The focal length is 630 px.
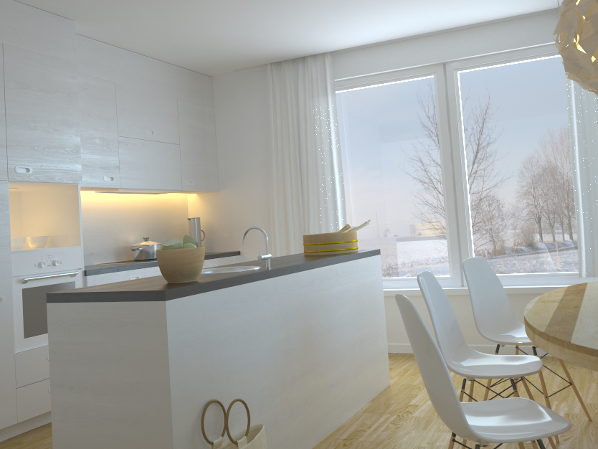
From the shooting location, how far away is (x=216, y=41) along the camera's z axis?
5.13 meters

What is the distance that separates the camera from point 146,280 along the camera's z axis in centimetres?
299

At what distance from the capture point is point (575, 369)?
4.52 m

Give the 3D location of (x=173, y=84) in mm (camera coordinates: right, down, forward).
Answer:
(-1142, -1273, 5759)

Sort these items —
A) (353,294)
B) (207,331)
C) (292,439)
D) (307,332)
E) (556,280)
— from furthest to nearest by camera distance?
(556,280) → (353,294) → (307,332) → (292,439) → (207,331)

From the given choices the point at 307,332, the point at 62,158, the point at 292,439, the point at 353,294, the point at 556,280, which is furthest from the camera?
the point at 556,280

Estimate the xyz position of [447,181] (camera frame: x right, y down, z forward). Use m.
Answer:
(1.26, -0.36, 5.37)

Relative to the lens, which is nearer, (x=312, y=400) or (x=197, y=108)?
(x=312, y=400)

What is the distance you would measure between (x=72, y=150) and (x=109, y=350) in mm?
2287

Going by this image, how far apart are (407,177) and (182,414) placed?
361 cm

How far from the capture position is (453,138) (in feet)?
17.5

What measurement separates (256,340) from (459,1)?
118 inches

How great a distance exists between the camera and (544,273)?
5.06 m

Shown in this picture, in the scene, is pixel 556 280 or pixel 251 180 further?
pixel 251 180

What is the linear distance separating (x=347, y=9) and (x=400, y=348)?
9.38ft

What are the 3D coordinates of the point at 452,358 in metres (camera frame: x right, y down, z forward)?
(0.70, 0.61, 2.93)

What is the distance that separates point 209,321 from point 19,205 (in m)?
2.71

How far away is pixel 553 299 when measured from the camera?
296cm

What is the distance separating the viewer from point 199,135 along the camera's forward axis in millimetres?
6077

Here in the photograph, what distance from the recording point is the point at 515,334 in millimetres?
3596

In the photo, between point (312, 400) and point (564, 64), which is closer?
point (564, 64)

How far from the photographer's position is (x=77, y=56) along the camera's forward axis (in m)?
4.73

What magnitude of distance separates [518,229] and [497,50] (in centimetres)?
147
